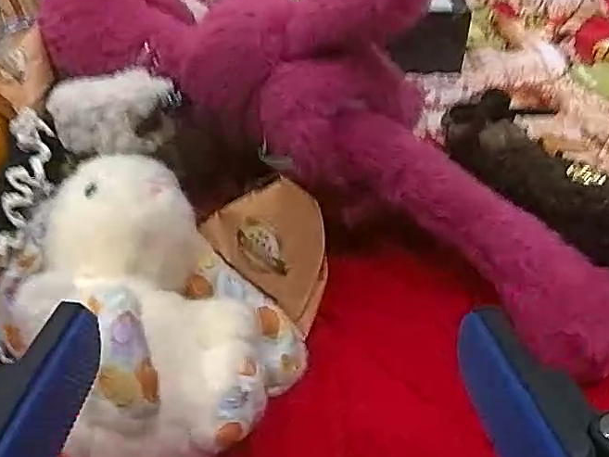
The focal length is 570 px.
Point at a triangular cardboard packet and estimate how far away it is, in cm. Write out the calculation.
Pixel: (272, 245)
Opposite edges: (250, 282), (321, 211)
Size in the image = √((321 − 250)² + (282 − 211)²) = 100 px
True size ≈ 3.3 cm
Distance = focal length × true size / size in the image = 570 × 3.3 / 100 = 18.8 cm
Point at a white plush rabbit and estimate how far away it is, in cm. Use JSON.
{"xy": [138, 254], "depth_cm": 16.0}
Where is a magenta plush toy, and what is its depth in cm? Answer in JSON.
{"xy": [334, 87], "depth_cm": 18.3}
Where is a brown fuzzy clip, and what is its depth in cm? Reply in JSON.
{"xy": [564, 189], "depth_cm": 17.5}
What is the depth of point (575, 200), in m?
0.170
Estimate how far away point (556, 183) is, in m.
0.178
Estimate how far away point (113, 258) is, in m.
0.158
